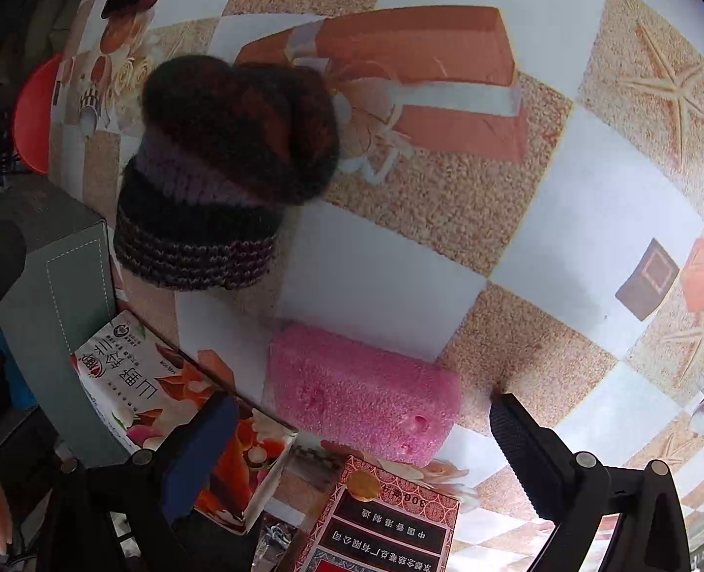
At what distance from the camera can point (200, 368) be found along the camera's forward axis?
162 mm

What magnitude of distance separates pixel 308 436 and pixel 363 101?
0.156m

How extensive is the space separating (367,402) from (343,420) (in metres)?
0.013

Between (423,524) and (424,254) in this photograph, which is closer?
(424,254)

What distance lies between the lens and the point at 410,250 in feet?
0.300

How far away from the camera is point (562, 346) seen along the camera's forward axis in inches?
3.32

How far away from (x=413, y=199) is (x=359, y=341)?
0.055 metres

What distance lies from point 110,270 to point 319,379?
177 millimetres

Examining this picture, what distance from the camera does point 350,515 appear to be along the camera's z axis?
11.0cm

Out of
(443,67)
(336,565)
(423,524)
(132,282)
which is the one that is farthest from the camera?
(132,282)

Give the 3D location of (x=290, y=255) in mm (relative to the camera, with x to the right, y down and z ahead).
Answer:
(-22, -11, 107)

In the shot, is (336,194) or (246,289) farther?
(246,289)

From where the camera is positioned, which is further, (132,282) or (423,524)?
(132,282)

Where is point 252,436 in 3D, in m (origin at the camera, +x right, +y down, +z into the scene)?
(-0.049, 0.072, 0.129)

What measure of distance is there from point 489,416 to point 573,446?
54 millimetres

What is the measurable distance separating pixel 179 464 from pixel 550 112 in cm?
14.1

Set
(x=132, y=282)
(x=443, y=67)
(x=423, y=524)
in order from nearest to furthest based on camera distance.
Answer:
1. (x=443, y=67)
2. (x=423, y=524)
3. (x=132, y=282)

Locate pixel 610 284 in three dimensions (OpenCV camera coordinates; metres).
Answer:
(0.081, -0.002, 0.070)

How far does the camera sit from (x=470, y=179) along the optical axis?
0.252 ft

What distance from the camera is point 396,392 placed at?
0.091 meters

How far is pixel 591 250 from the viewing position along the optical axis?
70 millimetres

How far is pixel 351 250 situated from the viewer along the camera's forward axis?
0.322ft

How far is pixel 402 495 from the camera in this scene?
126mm
